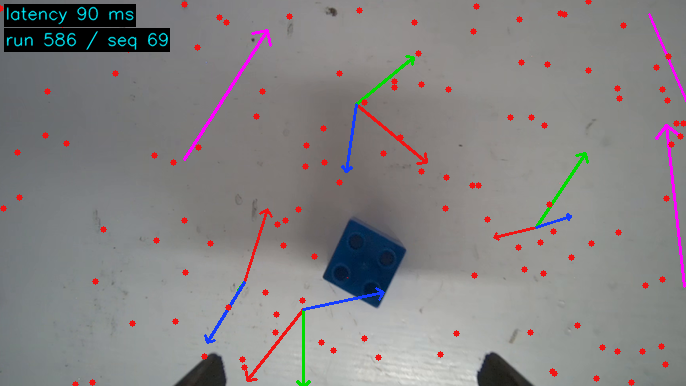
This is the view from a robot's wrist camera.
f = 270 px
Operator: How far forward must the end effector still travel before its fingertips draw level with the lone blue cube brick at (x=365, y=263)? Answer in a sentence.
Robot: Along the tool axis, the lone blue cube brick at (x=365, y=263) sits beyond the tool tip by 4.5 centimetres.
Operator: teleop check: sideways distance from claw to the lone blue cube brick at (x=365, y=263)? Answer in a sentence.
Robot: Taken left-right from the claw, the lone blue cube brick at (x=365, y=263) is located 0.8 centimetres to the right.
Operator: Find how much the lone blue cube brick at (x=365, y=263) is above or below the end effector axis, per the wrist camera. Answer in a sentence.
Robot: The vertical component of the lone blue cube brick at (x=365, y=263)'s offset from the gripper axis, in the wrist image, is 0.9 centimetres up.
